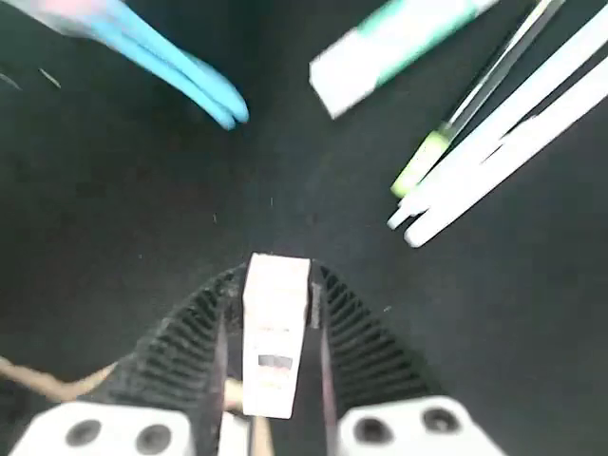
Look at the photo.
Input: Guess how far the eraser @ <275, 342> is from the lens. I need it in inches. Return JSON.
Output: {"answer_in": 5.1}
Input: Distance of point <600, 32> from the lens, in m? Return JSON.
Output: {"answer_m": 0.182}
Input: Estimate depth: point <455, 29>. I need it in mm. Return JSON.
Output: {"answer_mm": 184}
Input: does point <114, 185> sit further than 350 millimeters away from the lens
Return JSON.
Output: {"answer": false}
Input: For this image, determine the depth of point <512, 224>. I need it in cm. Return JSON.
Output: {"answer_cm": 21.3}
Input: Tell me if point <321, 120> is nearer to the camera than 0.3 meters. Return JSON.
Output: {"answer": true}
